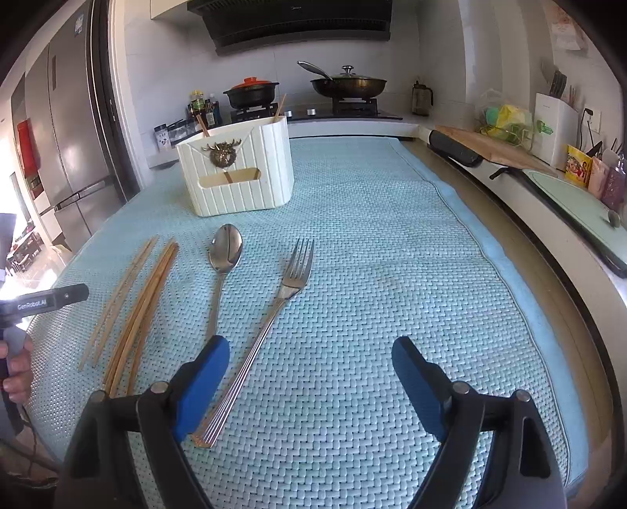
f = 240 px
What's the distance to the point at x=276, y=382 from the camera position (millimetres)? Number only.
153

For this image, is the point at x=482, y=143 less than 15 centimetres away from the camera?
no

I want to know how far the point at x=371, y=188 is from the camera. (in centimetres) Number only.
36.1

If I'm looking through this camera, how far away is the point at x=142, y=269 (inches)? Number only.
10.5

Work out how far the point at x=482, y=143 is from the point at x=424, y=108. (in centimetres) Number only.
77.2

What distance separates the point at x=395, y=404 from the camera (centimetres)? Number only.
13.2

